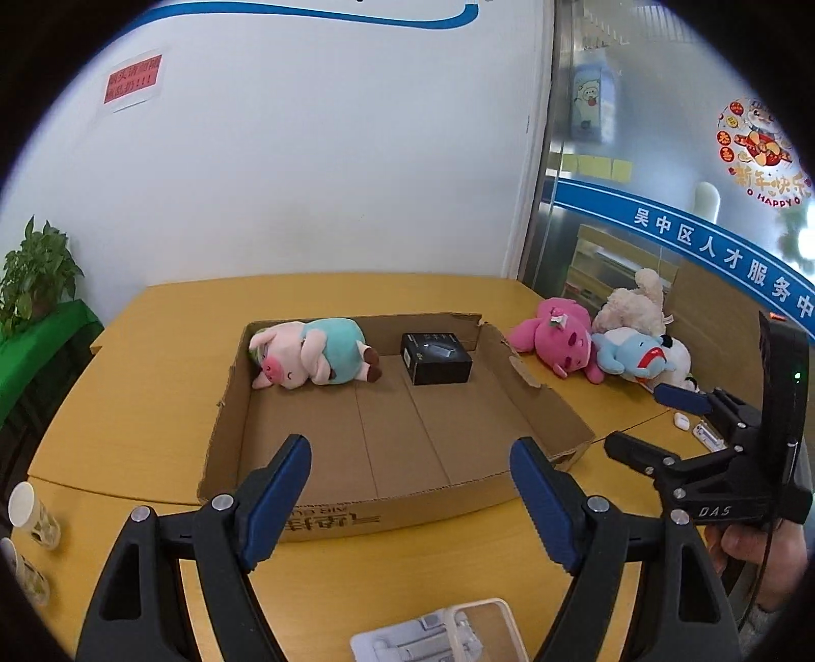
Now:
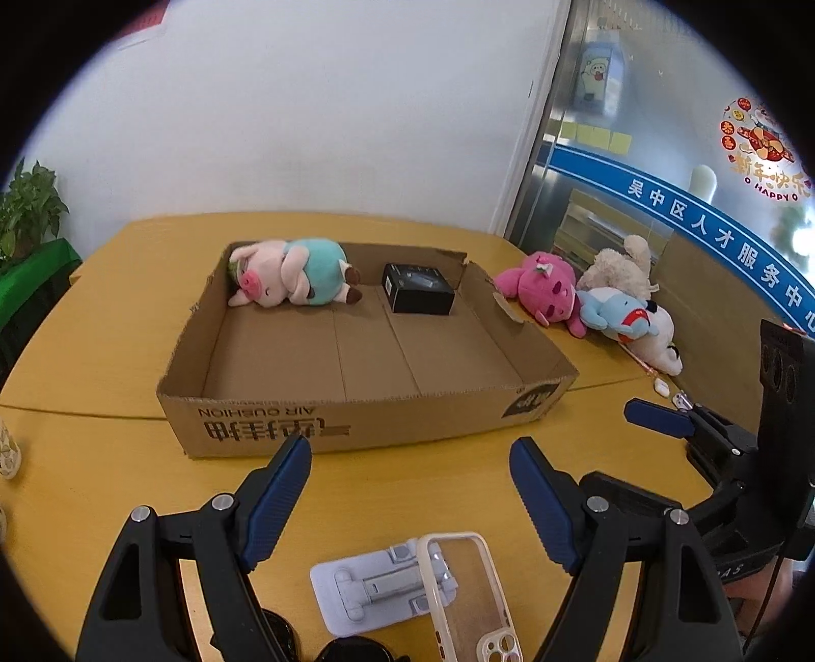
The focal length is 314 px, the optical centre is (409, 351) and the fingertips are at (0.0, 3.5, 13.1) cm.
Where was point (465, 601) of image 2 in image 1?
[489, 657]
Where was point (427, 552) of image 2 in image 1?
[454, 619]
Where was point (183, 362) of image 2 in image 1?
[217, 460]
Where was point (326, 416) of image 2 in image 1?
[357, 511]
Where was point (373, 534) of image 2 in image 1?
[406, 605]
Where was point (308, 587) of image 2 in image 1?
[349, 654]
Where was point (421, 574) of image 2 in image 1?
[448, 638]
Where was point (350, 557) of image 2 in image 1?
[386, 627]
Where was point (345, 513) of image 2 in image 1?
[380, 588]
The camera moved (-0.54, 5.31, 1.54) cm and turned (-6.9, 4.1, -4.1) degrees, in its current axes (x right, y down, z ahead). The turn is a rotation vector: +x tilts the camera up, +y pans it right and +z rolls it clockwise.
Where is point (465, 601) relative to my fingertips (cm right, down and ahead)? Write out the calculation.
In image 1: (489, 657)
Lens distortion: too large to triangulate
Estimated depth ~ 19.7 cm
Right of the camera ~ 4.7 cm
Down from the camera ~ 20.8 cm
Offset = (right, down, depth) - fingertips = (4.7, 20.8, 19.7) - (0.0, 3.5, 13.1) = (4.7, 17.3, 6.6) cm
If I closed now, would that point be between the fingertips? no
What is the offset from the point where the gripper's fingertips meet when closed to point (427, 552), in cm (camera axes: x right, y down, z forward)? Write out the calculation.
In image 1: (454, 619)
Lens distortion: too large to triangulate
Estimated depth ~ 20.3 cm
Right of the camera ~ 1.4 cm
Down from the camera ~ 15.2 cm
Offset = (right, down, depth) - fingertips = (1.4, 15.2, 20.3) - (0.0, 3.5, 13.1) = (1.4, 11.7, 7.2) cm
If I closed now, would that point be between the fingertips? no
